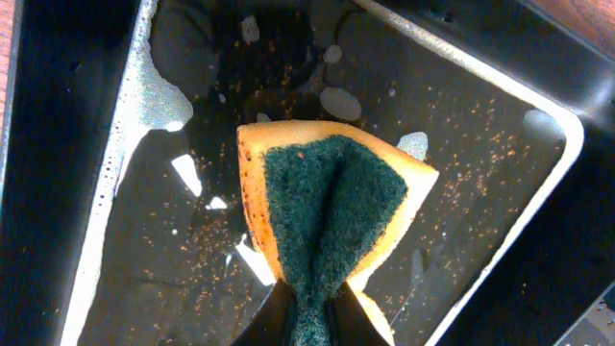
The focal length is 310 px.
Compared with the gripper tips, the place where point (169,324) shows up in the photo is lower.
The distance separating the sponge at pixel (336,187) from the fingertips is 0.03 metres.
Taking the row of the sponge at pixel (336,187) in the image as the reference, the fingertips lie below it.
